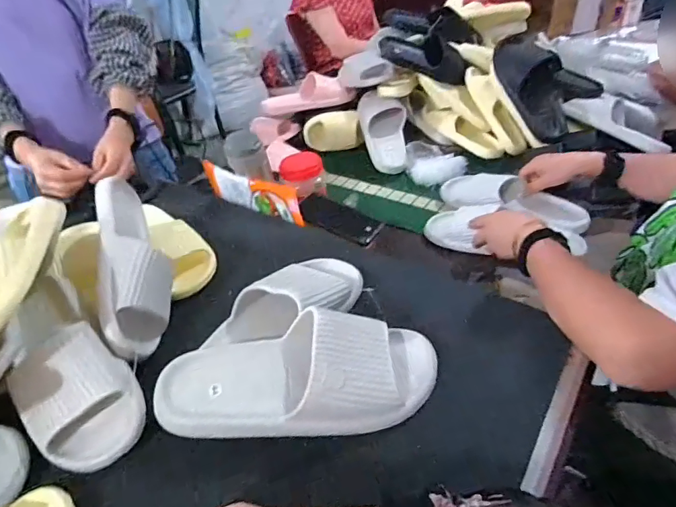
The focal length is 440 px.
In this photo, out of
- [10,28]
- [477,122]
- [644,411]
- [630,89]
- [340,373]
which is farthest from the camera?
[630,89]

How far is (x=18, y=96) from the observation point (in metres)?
0.890

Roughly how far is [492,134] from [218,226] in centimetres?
71.6

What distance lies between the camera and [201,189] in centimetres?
93.4

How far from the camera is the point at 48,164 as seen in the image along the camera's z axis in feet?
2.582

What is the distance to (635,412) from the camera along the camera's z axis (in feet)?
2.059

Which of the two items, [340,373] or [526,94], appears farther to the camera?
[526,94]

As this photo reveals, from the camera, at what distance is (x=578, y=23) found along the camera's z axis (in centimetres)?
206.5

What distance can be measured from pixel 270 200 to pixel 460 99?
60.6cm

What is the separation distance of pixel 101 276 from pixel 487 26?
1276 millimetres

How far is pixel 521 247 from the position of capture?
629 millimetres

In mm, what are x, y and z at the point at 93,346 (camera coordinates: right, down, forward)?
(-254, 97, 460)

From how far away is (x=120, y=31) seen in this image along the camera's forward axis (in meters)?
0.900

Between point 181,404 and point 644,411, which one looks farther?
point 644,411

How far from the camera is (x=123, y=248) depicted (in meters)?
0.527

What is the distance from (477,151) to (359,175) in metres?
0.308

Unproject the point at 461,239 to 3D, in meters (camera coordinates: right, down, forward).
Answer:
(0.226, -0.027, 0.801)

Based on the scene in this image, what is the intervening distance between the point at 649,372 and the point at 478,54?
92.2cm

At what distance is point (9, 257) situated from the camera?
1.409ft

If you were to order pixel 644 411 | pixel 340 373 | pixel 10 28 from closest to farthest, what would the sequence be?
1. pixel 340 373
2. pixel 644 411
3. pixel 10 28

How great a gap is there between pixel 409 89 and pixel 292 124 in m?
0.327

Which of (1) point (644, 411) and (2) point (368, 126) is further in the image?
(2) point (368, 126)

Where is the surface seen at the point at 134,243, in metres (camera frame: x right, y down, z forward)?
(-0.246, -0.013, 0.534)
